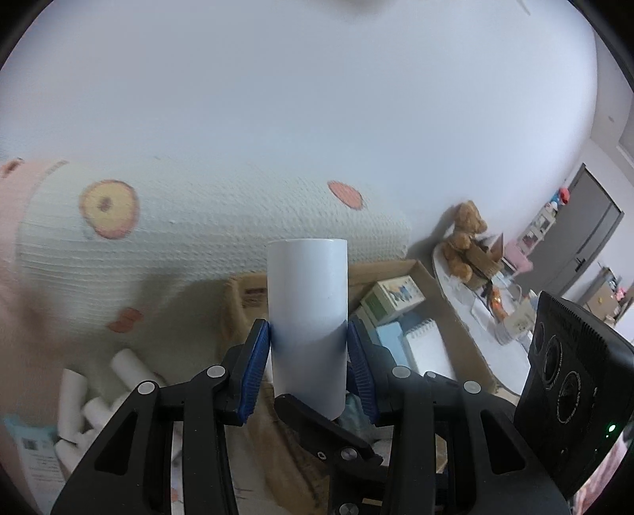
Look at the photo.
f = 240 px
Q: xyz of the white cylinder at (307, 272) relative to the camera, in centimeters, axes x right, y down, z forward.
A: (-0.2, 0.3, 10.8)
Q: pos of the teddy bear relative to cam, x right, y down, z forward, in centimeters
A: (51.7, -13.3, 66.8)
